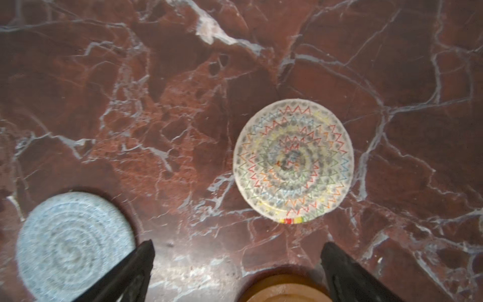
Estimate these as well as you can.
gripper line to the cream coaster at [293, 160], vertical (wrist cam)	1cm up
the cream coaster depth along approach from fingertips	7cm
lateral correction for the cream coaster	5cm to the right
